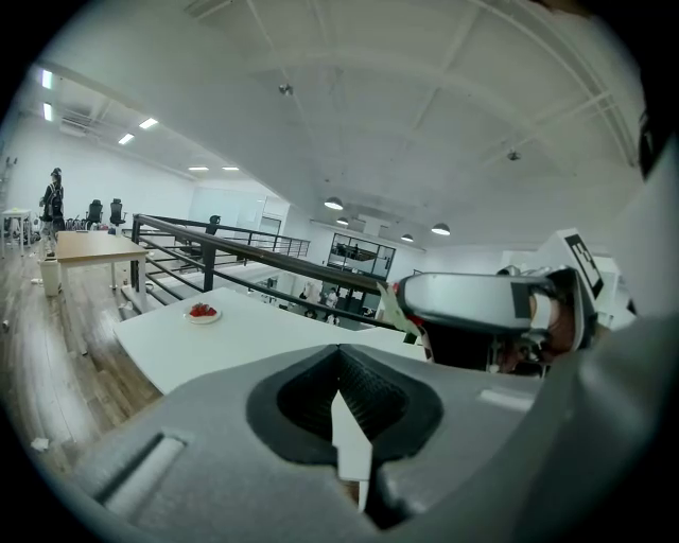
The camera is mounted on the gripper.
<question>How far is pixel <222, 196> beyond the plate at <203, 319> as seen from the camera?</question>
<answer>15.7 feet.</answer>
<question>what is distance of pixel <218, 353> to the camera</question>
<answer>1.3 feet.</answer>
<question>Which is the more faraway one, pixel <286, 280> or pixel <347, 145>?</question>
<answer>Pixel <286, 280>.</answer>
<question>Distance, pixel <401, 174> to the plate at <203, 319>?</question>
<answer>16.6 feet.</answer>
